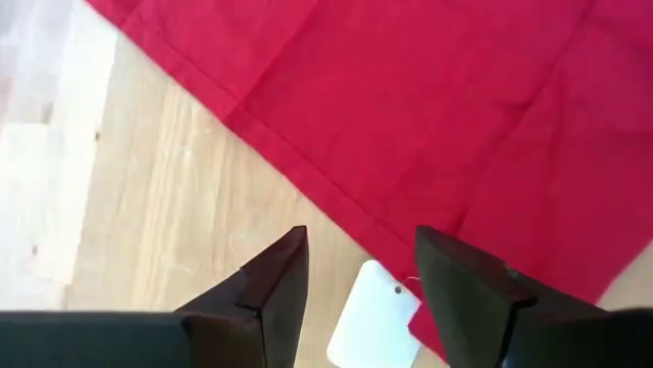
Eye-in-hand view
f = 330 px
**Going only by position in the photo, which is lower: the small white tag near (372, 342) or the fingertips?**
the small white tag near (372, 342)

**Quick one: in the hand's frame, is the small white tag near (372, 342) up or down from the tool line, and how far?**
65 millimetres down

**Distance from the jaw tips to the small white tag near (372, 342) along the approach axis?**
23 millimetres

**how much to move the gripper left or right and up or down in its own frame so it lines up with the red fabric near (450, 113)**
46 millimetres right / 35 millimetres up

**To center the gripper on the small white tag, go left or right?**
right

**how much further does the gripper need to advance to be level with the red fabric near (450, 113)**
58 millimetres

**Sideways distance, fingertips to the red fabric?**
46 millimetres right

